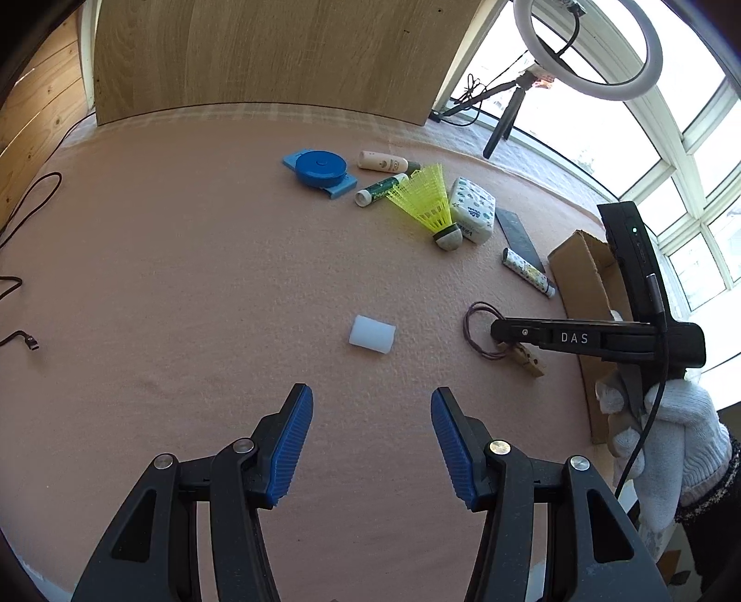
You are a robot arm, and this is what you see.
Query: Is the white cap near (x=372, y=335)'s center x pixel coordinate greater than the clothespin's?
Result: no
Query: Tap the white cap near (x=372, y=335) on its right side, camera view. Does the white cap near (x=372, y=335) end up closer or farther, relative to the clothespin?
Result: farther
